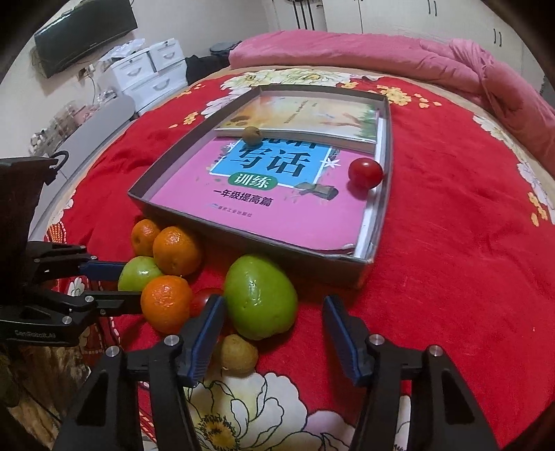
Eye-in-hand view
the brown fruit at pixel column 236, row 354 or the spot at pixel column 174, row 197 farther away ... The spot at pixel column 174, row 197
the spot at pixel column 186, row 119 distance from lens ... 320 mm
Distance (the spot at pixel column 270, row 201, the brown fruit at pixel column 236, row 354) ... 120 mm
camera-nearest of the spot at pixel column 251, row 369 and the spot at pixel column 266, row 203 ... The spot at pixel column 251, row 369
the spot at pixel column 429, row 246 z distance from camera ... 128 mm
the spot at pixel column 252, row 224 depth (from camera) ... 163 mm
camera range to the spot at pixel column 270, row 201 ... 175 mm
